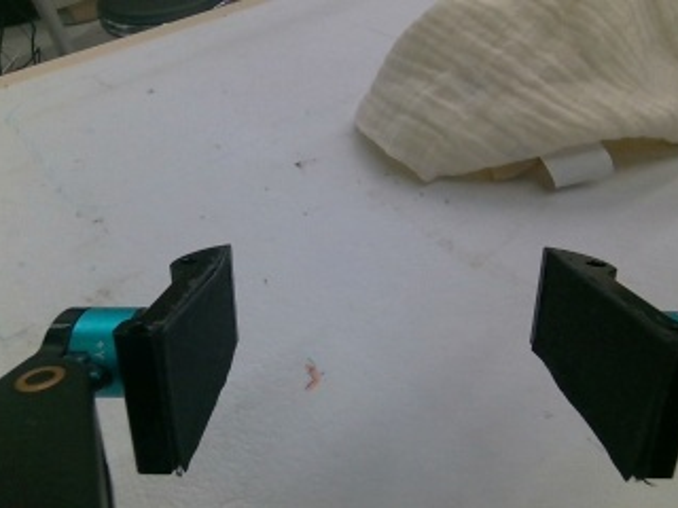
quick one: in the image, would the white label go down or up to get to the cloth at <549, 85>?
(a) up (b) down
(a)
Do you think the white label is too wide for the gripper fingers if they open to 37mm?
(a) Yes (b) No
(b)
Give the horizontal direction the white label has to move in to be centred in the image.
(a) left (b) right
(a)
